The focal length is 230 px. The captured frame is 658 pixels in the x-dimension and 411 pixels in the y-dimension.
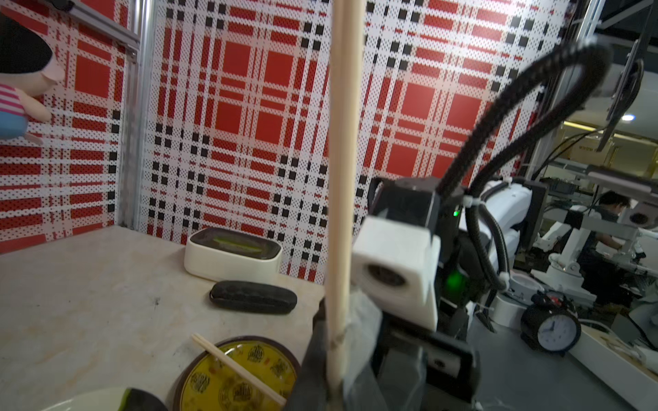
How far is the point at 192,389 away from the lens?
27.7 cm

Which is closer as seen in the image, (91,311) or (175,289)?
(91,311)

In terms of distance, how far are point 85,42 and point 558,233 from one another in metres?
1.563

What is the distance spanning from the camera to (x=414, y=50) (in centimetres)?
55.9

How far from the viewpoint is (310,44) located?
1.888ft

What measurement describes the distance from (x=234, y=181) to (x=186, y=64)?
307 millimetres

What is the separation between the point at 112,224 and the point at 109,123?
25.3cm

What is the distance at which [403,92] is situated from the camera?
1.884 ft

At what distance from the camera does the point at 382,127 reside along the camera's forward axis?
0.591m

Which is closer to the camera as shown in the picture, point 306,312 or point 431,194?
point 431,194

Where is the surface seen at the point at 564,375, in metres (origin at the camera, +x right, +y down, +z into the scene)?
(0.472, 0.329, 0.471)

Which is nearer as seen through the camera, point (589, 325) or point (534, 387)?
point (534, 387)

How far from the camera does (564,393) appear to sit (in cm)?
42.4

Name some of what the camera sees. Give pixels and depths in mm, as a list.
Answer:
- yellow plate (213, 388): 287 mm

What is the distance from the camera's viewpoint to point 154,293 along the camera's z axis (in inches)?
16.43

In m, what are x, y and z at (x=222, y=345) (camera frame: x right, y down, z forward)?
(-0.159, 0.192, 0.334)

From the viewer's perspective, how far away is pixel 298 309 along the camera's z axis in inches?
18.55

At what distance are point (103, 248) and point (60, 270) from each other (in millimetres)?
93
